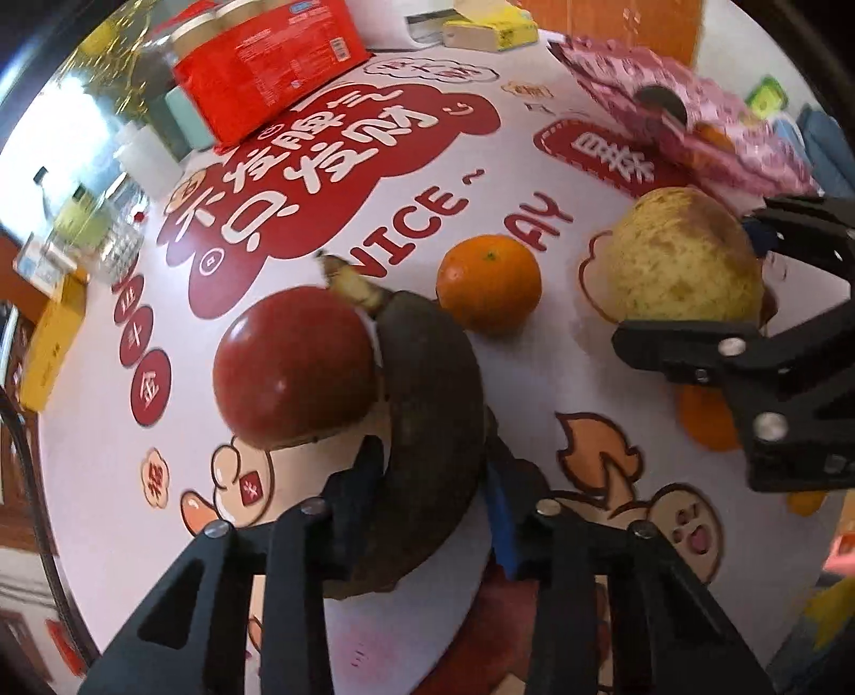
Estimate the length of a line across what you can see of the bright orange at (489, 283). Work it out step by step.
True span ≈ 4.3 cm
Opposite edges: (449, 250), (529, 315)
Apparent span = √((529 − 449)² + (315 − 250)²) = 103 px
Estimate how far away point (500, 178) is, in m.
0.19
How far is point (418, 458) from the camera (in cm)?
10.0
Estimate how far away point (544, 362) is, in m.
0.14
